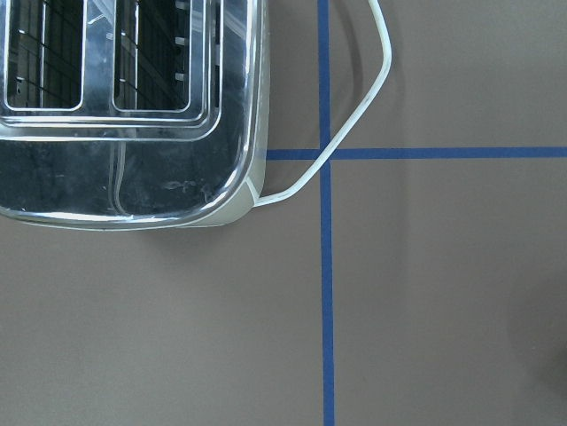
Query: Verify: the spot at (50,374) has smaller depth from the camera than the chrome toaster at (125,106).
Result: No.
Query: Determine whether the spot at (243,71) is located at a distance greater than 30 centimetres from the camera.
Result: No.
